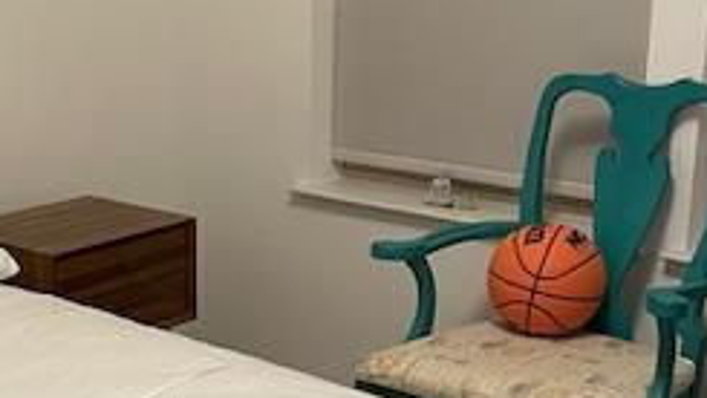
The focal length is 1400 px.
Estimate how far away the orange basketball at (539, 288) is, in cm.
286.5
